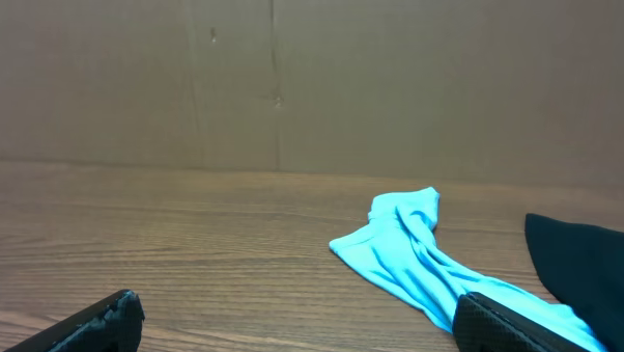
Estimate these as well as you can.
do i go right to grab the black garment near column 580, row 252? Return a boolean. true
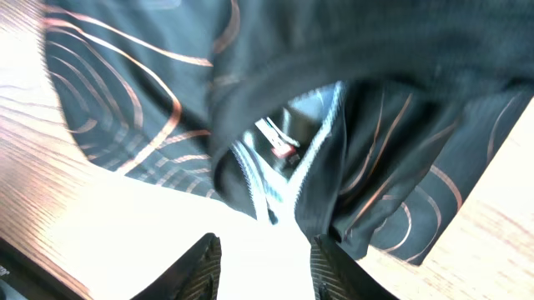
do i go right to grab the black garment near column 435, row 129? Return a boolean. true
